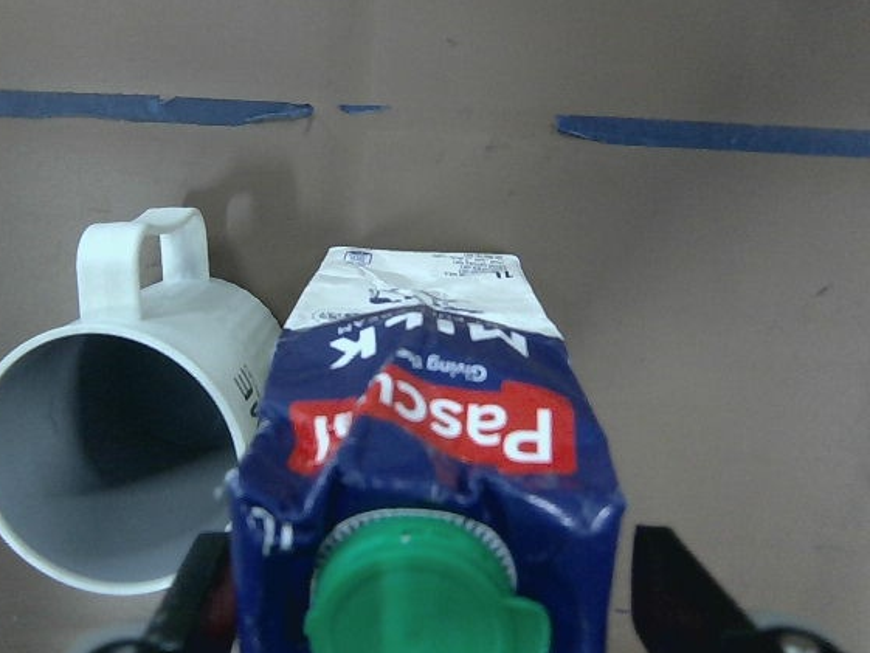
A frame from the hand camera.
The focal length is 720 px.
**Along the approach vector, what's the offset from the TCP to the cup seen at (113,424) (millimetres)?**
116 millimetres

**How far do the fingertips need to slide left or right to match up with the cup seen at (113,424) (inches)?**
4.4 inches to the left

